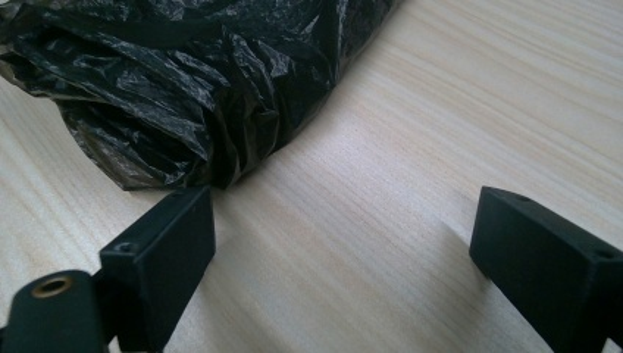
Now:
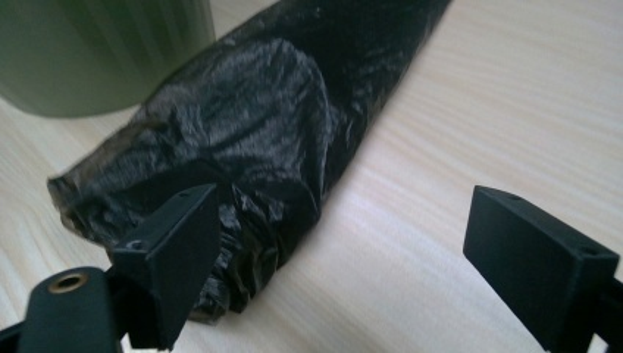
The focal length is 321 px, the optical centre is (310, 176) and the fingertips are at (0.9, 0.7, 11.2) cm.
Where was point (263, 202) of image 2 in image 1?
[264, 51]
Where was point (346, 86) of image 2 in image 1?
out of view
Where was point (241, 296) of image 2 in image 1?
[228, 159]
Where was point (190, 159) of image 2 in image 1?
[173, 20]
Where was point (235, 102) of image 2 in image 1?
out of view
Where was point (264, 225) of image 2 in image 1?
[263, 79]
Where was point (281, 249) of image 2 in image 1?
[283, 115]
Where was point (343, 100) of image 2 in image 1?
out of view
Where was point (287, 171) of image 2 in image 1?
[294, 34]
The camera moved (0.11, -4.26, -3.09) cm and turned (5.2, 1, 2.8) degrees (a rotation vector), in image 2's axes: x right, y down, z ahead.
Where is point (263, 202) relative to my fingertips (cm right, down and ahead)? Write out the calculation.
Match in image 1: (264, 51)
Lens distortion: small
Corrected for the turn = (264, 51) rotated by (-5.2, -1, -2.8) degrees = (255, 86)
Shift in y = 86 - 202 = -116 px
Pixels from centre = 86 - 176 = -90 px
Depth = (focal length × move down - pixels from centre × move ahead) / shift = (321 × (-4.26) - (-90) × (-3.09)) / (-116) = (-1367.46 - 278.1) / (-116) = -1645.56 / (-116) = 14.2 cm
Right of the camera = (x - centre x) × depth / focal length = (263 - 310) × 14.2 / 321 = -2.1 cm
Down from the camera = (y - centre y) × depth / focal length = (202 - 176) × 14.2 / 321 = 1.2 cm
From the fingertips = (right, down, depth) - fingertips = (-2.1, 1.2, 14.2) - (0.9, 0.7, 11.2) = (-3.0, 0.5, 3.0) cm
If I closed now, would that point be between the fingertips? no
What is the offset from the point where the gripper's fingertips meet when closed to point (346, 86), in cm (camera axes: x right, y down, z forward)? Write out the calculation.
Match in image 1: out of view, so can't triangulate
Depth ≈ 19.5 cm
Right of the camera = (x - centre x) × depth / focal length = (346 - 310) × 19.5 / 321 = 2.2 cm
Down from the camera = (y - centre y) × depth / focal length = (86 - 176) × 19.5 / 321 = -5.5 cm
From the fingertips = (right, down, depth) - fingertips = (2.2, -5.5, 19.5) - (0.9, 0.7, 11.2) = (1.3, -6.2, 8.3) cm
If I closed now, would that point be between the fingertips? no
